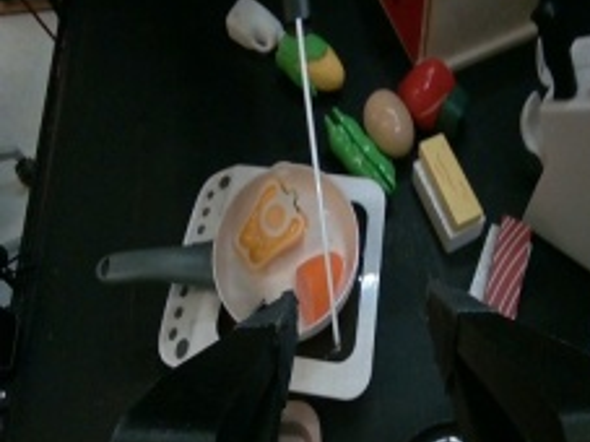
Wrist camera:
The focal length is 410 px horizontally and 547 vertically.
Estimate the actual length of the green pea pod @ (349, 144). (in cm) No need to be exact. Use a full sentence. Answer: The object referred to as the green pea pod @ (349, 144) is roughly 10 centimetres long.
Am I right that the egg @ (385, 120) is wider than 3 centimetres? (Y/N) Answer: Y
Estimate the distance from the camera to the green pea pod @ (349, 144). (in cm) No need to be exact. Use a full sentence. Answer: From the look of it, the green pea pod @ (349, 144) is 42 centimetres from the camera.
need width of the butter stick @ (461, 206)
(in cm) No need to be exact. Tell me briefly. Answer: The estimated width of the butter stick @ (461, 206) is 3 centimetres.
